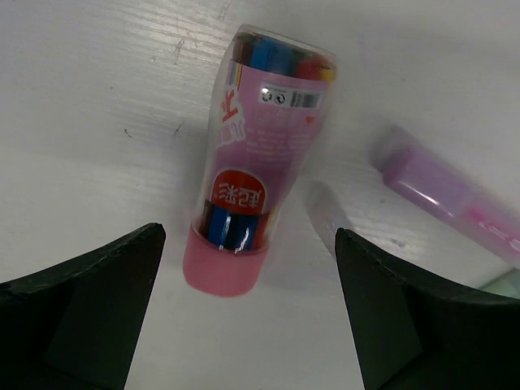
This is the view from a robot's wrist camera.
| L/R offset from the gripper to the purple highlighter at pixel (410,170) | Right 8.3 cm |
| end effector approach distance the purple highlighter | 3.3 cm |
